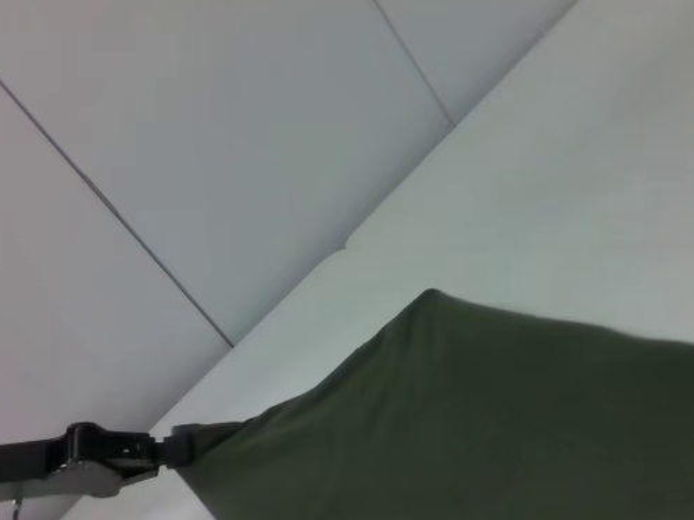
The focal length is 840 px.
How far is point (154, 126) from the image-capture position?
0.857 meters

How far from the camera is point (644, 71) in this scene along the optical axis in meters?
0.794

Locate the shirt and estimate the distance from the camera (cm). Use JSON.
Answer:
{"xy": [512, 456], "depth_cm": 46.5}

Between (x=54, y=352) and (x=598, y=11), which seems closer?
(x=54, y=352)

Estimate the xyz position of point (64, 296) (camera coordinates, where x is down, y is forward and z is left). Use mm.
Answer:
(35, 825, 273)

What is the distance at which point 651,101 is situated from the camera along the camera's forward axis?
2.401 feet

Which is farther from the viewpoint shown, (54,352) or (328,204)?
(328,204)

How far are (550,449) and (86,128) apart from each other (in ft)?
1.863

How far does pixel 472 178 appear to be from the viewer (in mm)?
853

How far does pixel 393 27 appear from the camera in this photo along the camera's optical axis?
98.6 cm

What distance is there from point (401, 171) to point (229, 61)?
0.242 meters

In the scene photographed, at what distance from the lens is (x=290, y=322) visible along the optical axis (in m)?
0.849

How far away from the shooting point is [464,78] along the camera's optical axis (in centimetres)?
104.2

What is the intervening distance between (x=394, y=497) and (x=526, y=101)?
561 mm

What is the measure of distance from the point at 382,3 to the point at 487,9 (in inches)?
6.01

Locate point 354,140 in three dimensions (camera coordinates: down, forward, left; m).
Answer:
(-0.137, 0.971, -0.009)

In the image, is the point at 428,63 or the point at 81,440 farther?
the point at 428,63

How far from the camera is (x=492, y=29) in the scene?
1.055 meters
